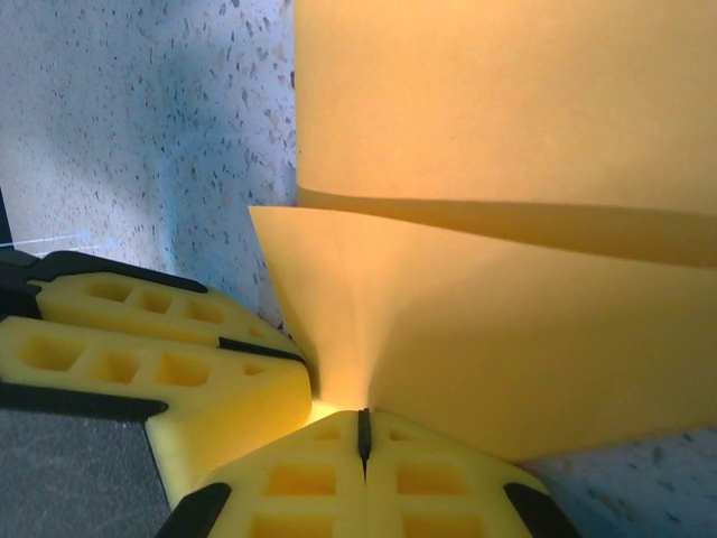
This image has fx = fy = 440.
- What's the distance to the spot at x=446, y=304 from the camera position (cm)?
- about 7.3 cm
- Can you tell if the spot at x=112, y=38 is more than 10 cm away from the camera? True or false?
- true
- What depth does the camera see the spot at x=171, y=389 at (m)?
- about 0.081 m
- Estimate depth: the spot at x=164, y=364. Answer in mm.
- about 88 mm
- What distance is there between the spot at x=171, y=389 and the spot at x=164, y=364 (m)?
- about 0.009 m
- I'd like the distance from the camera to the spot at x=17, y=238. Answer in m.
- about 0.470 m
